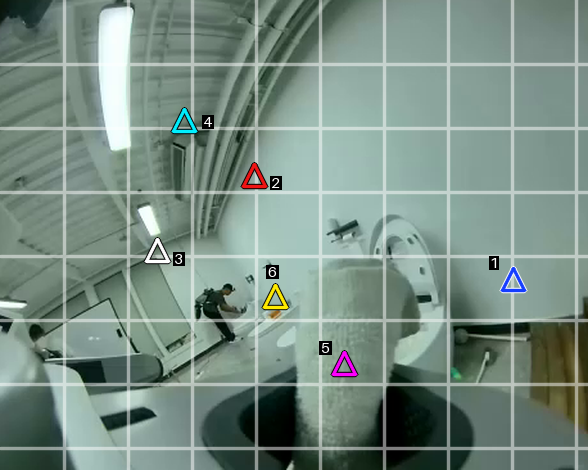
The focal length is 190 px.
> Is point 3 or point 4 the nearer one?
Going with point 4.
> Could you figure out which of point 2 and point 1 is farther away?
Point 2 is more distant.
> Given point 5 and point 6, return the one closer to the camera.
Point 5, I think.
